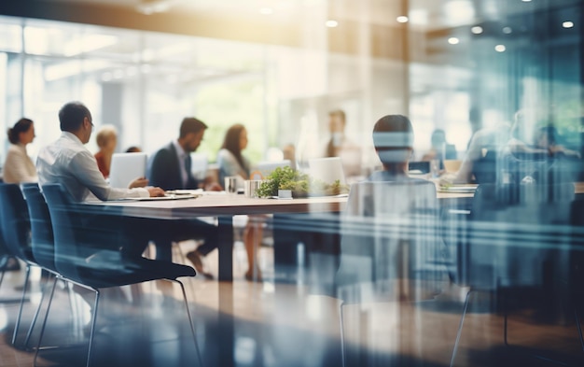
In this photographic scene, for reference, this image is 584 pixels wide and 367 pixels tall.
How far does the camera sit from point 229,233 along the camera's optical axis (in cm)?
303

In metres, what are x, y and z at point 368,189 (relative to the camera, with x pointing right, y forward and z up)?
(0.27, 2.30, -0.02)

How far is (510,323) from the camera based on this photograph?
11.0ft

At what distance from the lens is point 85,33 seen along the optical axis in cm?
714

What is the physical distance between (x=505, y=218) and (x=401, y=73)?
4.84m

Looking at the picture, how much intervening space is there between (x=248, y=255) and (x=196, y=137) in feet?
4.81

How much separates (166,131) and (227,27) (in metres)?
1.52

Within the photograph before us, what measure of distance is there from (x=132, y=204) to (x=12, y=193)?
3.51ft

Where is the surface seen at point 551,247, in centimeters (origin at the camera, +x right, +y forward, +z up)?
(113, 283, -28)

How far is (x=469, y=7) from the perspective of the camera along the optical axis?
21.6 ft

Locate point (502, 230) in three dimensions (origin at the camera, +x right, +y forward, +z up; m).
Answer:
(0.93, 2.86, -0.21)

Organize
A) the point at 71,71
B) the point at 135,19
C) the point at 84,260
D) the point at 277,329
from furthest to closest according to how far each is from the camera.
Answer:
the point at 135,19
the point at 71,71
the point at 277,329
the point at 84,260

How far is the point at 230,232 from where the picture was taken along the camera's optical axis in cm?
304

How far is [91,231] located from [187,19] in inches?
216

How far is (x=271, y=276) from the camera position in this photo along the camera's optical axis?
4.92 m

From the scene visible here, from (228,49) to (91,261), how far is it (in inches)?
265

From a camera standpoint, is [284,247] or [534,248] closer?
[534,248]

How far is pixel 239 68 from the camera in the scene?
30.1ft

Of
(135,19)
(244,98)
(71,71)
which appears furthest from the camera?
(244,98)

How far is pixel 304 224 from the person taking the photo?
15.3ft

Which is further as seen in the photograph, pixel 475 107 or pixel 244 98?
pixel 244 98

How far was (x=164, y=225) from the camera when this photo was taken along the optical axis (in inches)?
146
